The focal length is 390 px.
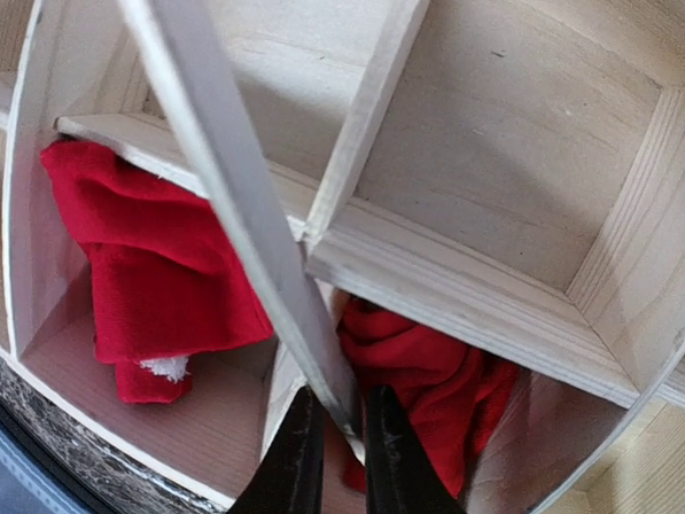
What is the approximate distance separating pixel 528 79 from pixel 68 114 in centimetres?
12.2

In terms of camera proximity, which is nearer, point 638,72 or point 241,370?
point 638,72

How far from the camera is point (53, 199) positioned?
86 mm

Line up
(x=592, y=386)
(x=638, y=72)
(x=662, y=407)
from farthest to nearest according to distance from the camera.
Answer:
(x=662, y=407) → (x=638, y=72) → (x=592, y=386)

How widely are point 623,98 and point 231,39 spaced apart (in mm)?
117

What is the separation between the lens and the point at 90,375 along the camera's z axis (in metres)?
0.10

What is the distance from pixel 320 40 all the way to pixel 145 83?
0.06 metres

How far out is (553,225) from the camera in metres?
0.10

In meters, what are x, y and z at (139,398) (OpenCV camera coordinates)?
(-0.054, 0.038, 0.091)

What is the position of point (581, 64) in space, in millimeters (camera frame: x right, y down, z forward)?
(67, -54, 88)

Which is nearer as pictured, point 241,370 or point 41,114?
point 41,114

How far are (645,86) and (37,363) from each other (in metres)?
0.20

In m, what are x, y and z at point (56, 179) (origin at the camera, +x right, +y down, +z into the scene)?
(-0.067, -0.018, 0.074)

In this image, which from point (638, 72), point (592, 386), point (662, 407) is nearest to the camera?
point (592, 386)

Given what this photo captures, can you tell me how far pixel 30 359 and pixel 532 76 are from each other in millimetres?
170

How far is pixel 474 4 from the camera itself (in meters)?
0.09

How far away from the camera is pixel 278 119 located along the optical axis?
0.11 meters

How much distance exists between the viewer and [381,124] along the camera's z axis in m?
0.10

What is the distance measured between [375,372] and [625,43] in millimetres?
115

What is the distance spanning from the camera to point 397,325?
3.26 inches

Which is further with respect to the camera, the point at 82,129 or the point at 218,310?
the point at 218,310

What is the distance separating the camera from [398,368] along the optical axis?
0.08m

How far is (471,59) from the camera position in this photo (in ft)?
0.31
